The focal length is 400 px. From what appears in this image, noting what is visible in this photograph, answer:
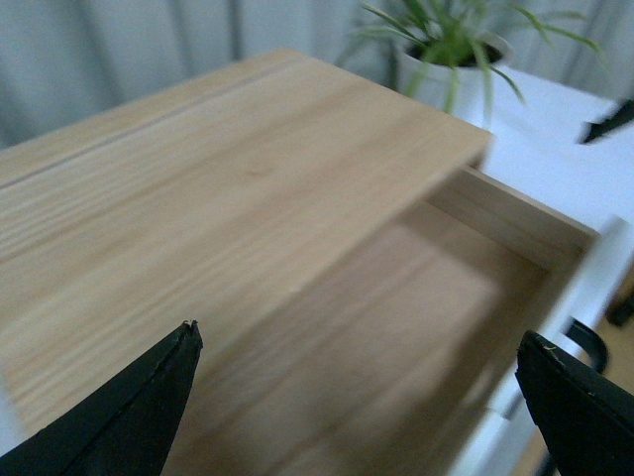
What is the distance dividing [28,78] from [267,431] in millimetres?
333

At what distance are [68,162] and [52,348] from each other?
0.166m

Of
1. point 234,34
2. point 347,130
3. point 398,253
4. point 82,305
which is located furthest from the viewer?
point 234,34

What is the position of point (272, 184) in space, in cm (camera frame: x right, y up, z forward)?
(-3.0, 4.0, 26.7)

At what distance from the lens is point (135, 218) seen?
0.248 meters

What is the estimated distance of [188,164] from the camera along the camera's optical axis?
0.286 metres

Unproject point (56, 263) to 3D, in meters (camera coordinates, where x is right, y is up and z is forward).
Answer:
(-0.148, -0.011, 0.223)

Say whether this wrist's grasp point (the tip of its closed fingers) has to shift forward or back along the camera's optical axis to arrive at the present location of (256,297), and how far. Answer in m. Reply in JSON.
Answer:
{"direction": "forward", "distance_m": 0.104}

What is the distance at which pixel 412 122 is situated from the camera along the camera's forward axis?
1.040 feet

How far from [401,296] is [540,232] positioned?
126 millimetres

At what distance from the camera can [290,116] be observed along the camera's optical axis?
1.087ft

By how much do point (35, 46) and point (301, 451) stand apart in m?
0.371

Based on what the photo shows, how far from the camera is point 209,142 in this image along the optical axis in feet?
1.004

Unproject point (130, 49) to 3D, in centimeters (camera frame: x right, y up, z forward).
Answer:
(-17.0, 17.7, 35.7)

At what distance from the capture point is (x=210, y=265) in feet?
0.725

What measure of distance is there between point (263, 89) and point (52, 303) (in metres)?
0.263

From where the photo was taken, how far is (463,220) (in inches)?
14.57

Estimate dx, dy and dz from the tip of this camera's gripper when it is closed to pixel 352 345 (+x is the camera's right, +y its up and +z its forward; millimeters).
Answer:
(18, -55, 195)

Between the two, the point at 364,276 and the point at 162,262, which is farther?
the point at 364,276

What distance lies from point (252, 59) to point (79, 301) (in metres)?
0.341

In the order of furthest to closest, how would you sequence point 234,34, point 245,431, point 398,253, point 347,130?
point 234,34
point 398,253
point 347,130
point 245,431

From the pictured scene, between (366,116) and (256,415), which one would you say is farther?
(366,116)

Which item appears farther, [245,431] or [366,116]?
[366,116]

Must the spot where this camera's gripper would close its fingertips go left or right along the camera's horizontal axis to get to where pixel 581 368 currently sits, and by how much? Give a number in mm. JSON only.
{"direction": "right", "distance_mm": 47}

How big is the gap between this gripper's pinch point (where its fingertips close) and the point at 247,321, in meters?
0.105

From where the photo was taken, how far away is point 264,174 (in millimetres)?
275

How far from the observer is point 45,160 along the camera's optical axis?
11.73 inches
